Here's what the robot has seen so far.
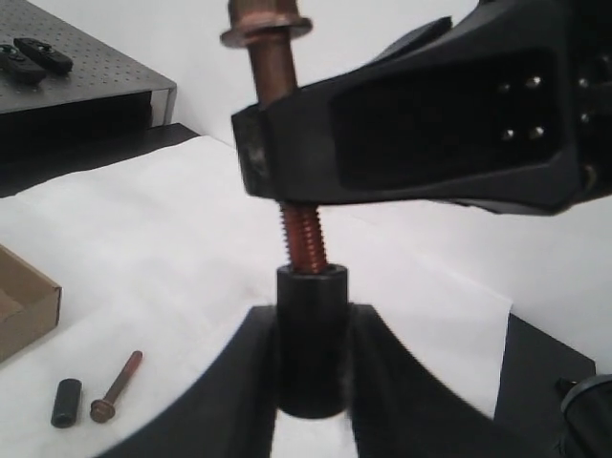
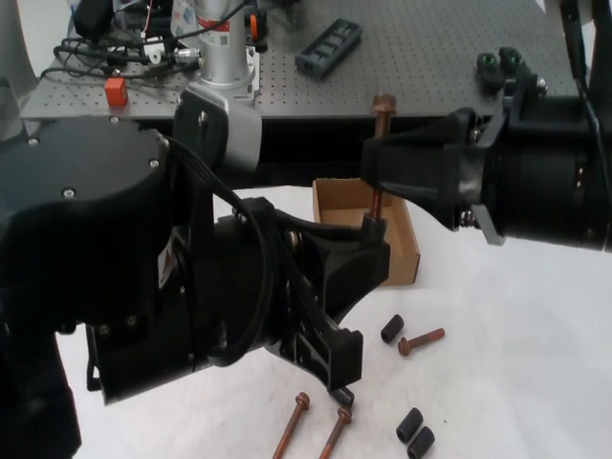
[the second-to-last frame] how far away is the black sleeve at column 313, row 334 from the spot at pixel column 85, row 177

approximately 23.1 in

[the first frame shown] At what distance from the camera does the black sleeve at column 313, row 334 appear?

approximately 4.1 in

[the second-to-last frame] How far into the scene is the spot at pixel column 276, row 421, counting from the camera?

approximately 16.3 in

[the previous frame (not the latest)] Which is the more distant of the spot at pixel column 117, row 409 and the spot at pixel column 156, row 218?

the spot at pixel column 156, row 218

